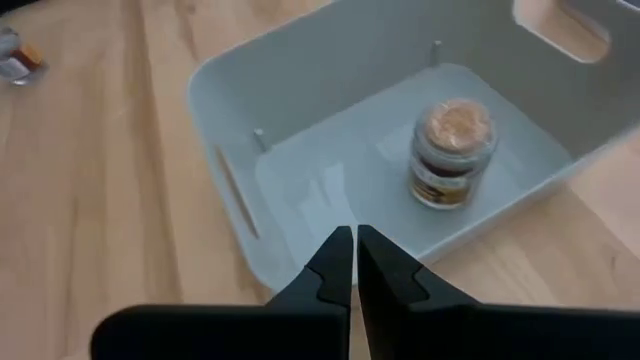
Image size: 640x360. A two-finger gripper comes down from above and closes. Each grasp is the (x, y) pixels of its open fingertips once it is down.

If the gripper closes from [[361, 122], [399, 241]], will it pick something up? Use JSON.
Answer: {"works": false, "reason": "misses"}

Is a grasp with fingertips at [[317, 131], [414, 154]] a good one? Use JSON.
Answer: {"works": false, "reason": "finger_hits_object"}

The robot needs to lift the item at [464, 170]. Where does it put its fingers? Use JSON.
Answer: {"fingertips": [[391, 150], [504, 178]]}

